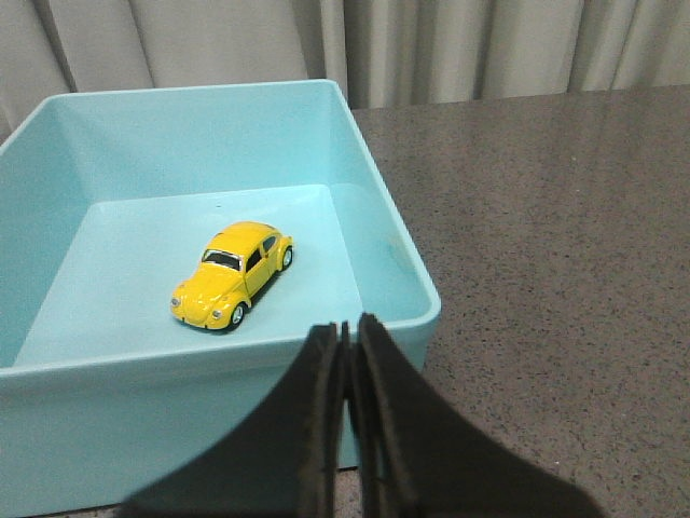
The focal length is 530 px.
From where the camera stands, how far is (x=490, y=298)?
0.372 meters

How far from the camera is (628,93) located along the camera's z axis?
2.350ft

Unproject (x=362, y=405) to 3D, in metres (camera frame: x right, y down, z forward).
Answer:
(0.003, 0.034, 0.105)

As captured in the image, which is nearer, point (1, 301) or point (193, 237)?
point (1, 301)

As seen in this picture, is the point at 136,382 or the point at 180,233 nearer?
the point at 136,382

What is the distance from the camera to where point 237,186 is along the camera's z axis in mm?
492

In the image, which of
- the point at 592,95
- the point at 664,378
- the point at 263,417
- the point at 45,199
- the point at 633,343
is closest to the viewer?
the point at 263,417

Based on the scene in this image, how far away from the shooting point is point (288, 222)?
17.60 inches

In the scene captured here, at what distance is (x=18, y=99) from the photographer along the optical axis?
0.593m

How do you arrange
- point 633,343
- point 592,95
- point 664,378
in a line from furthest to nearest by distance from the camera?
1. point 592,95
2. point 633,343
3. point 664,378

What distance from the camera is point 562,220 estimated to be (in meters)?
0.454

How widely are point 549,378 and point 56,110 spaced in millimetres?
415

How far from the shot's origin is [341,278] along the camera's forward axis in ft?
1.259

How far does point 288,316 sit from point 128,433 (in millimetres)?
144

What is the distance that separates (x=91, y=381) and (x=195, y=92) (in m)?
0.301

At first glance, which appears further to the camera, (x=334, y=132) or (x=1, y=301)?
(x=334, y=132)

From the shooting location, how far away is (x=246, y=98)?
1.475 ft

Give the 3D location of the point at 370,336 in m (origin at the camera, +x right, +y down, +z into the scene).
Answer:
(0.005, 0.021, 0.112)

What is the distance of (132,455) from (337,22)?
538 millimetres

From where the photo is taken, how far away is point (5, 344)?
31.8 cm

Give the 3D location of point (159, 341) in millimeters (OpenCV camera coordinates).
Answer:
(-118, 67, 336)

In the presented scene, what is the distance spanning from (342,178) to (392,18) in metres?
0.324

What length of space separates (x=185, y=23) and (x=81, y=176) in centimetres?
24.2
